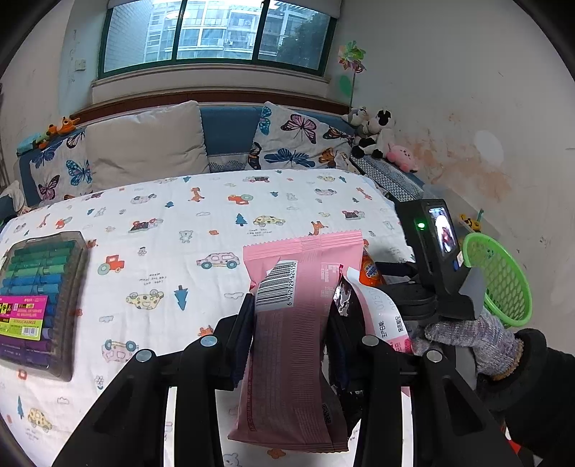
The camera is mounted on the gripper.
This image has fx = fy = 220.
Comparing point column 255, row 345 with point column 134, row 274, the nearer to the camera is point column 255, row 345.
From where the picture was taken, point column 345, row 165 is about 1113 millimetres away.
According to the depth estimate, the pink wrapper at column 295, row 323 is 100 millimetres from the camera.
